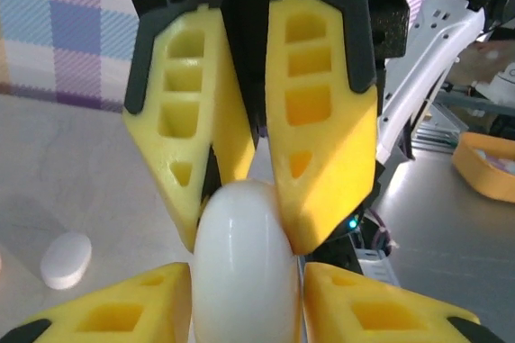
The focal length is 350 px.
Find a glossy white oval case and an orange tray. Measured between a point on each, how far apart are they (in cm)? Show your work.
Glossy white oval case: pixel (244, 269), depth ≈ 6.6 cm
Orange tray: pixel (492, 182), depth ≈ 65.1 cm
Difference across the image ≈ 46.4 cm
Depth difference = 65.1 - 6.6 = 58.5 cm
Total distance = sqrt(difference across the image^2 + depth difference^2) = sqrt(46.4^2 + 58.5^2) = 74.7 cm
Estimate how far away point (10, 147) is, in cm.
51.7
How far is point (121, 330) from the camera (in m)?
0.068
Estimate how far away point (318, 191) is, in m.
0.075
